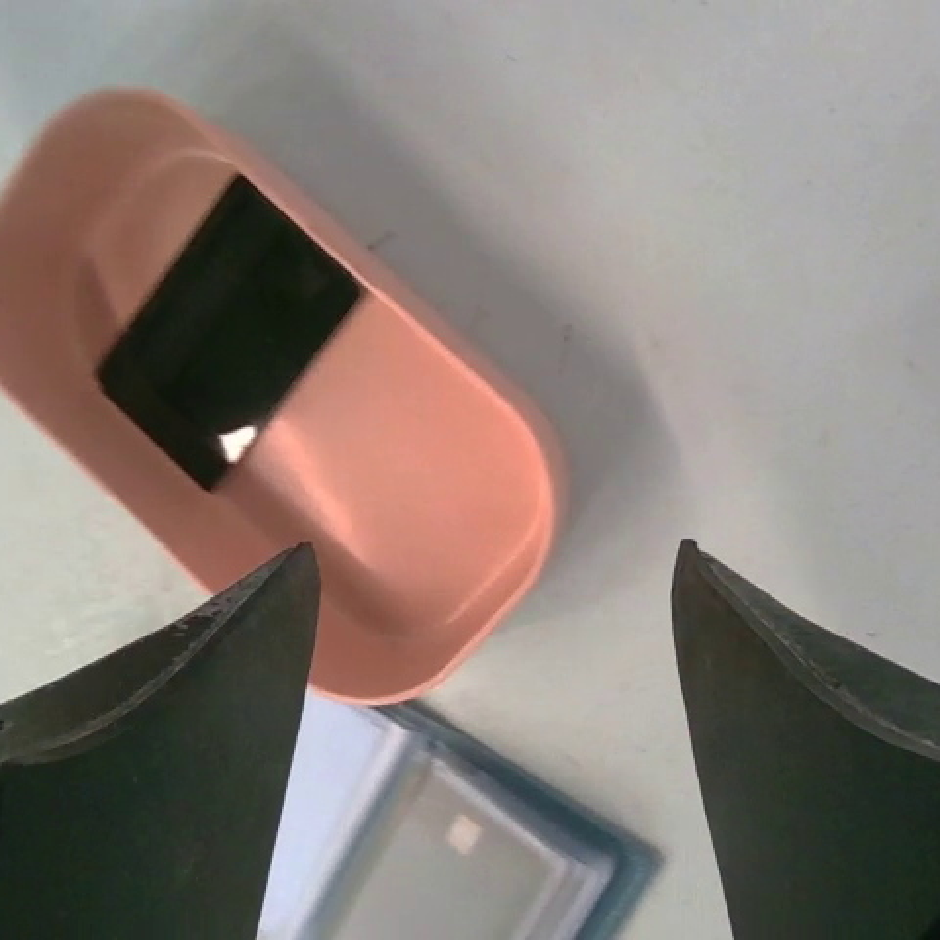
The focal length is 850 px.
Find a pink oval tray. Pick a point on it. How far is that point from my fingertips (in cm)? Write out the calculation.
Where the fingertips would meet: pixel (491, 566), depth ≈ 14.9 cm
Pink oval tray: pixel (398, 469), depth ≈ 27.0 cm
Ahead = object depth - fingertip depth = 27.0 - 14.9 = 12.1 cm
Right of the fingertips ≈ -3.1 cm
Down from the fingertips ≈ -1.7 cm
Total distance = √(ahead² + right² + down²) = √(12.1² + (-3.1)² + (-1.7)²) = 12.6 cm
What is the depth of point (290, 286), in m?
0.27
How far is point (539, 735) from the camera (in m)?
0.27
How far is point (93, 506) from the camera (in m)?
0.30
